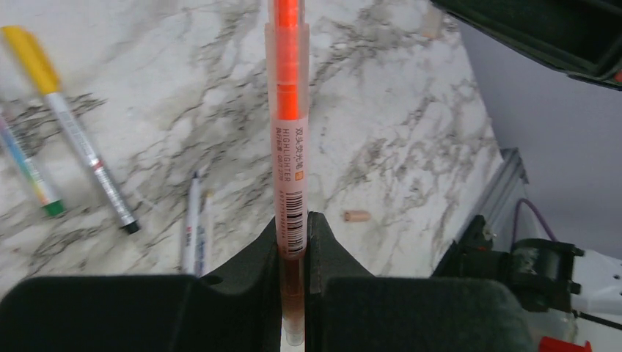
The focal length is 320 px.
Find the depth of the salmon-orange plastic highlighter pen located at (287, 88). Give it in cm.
7
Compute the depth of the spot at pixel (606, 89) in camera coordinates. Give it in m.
0.51
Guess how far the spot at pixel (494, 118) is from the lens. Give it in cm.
65
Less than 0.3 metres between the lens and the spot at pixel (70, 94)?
yes
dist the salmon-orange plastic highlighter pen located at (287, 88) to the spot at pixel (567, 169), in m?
0.74
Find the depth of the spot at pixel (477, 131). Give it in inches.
23
